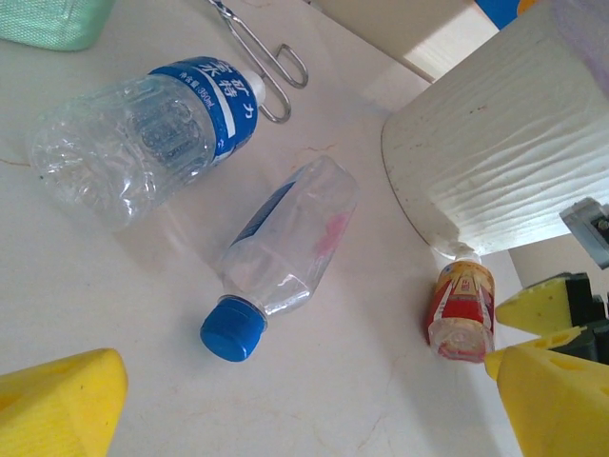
**Question:** I need the distance from the fingertips to the crushed bottle at 133,133.
**Answer:** approximately 0.13m

**Question:** Tell me whether the jaws would still fall short of the blue-capped bottle at 281,249 once pushed 0.2m along their axis. Answer yes or no.
**Answer:** no

